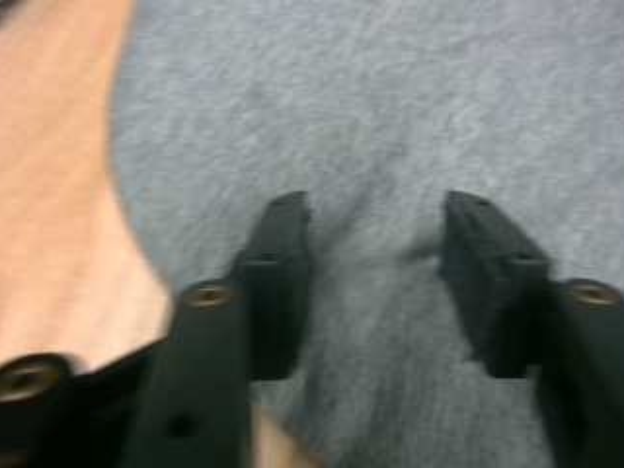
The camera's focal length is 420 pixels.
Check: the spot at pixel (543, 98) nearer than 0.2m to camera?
Yes.
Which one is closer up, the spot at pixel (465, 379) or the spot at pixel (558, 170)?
The spot at pixel (465, 379).
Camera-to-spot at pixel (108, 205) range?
0.125m.
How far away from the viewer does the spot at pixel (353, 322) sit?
0.093m.
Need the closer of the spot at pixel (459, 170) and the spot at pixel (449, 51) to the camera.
The spot at pixel (459, 170).
